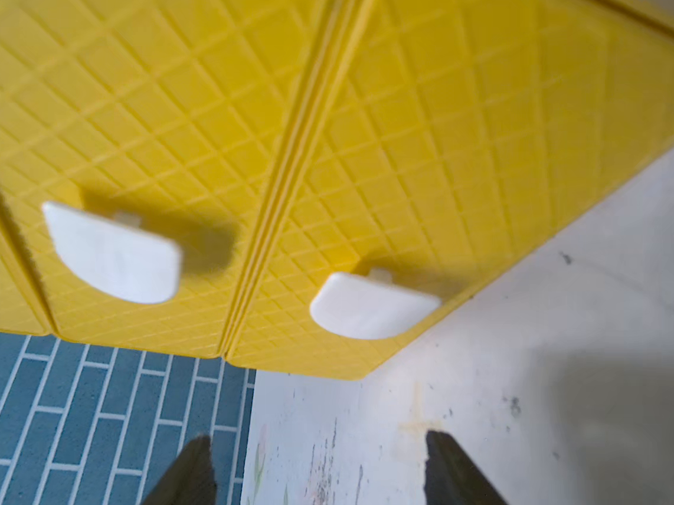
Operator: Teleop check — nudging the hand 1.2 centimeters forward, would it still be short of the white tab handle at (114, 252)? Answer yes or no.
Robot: Yes
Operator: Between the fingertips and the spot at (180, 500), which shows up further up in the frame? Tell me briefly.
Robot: The fingertips are further up in the frame.
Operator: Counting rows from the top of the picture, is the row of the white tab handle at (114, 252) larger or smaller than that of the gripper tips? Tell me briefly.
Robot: The row number is smaller for the white tab handle at (114, 252).
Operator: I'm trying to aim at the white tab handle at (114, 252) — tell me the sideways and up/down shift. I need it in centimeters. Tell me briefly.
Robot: About 5.1 centimeters left and 3.6 centimeters up.
